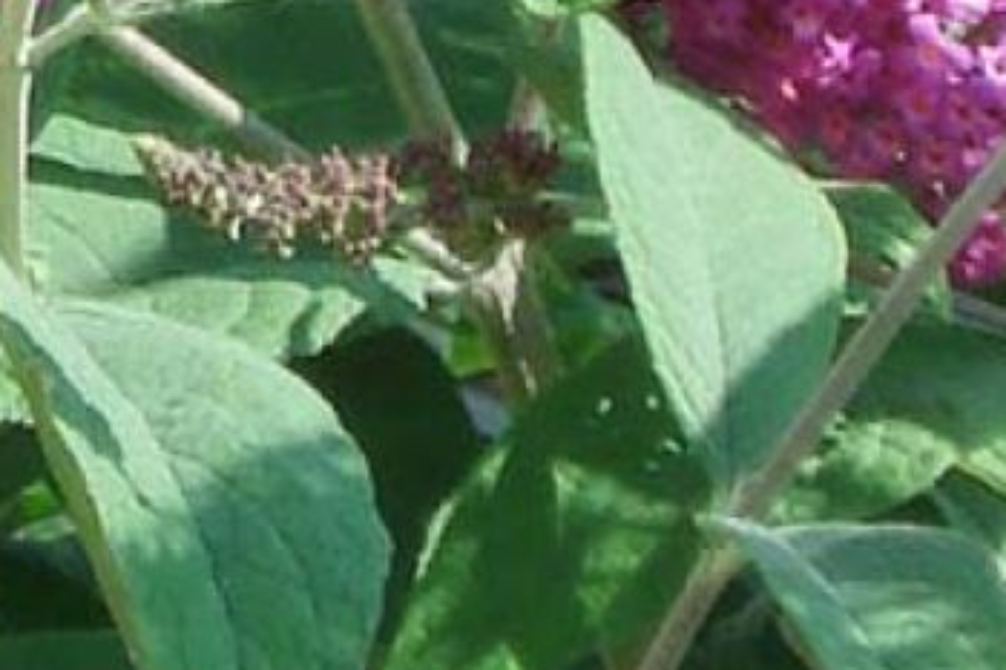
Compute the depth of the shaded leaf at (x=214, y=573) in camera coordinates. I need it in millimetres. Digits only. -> 976
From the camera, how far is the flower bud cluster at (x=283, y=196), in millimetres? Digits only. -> 1006
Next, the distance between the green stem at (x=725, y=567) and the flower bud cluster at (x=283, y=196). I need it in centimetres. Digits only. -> 9.9
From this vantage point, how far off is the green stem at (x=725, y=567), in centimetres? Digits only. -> 104.1
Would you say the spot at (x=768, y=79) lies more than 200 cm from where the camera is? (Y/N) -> N
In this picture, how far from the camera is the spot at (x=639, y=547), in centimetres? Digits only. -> 111.8
